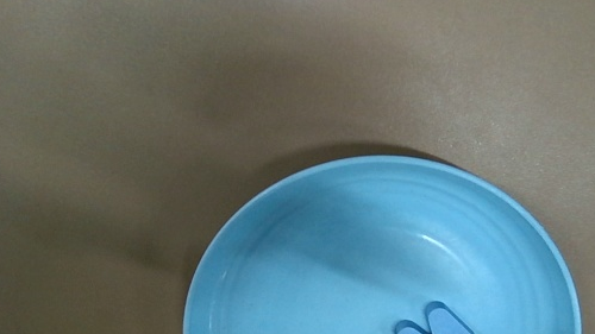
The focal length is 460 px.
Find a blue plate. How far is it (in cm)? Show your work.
Location: (338, 253)
Edges: (185, 326), (580, 326)
Span in pixels = 580 - 185 = 395 px
Actual span ≈ 19.2 cm
Depth = focal length · actual span / span in pixels = 460 · 19.2 / 395 = 22.4 cm
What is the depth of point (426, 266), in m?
0.236
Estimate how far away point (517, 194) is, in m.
0.231
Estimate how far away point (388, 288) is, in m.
0.238
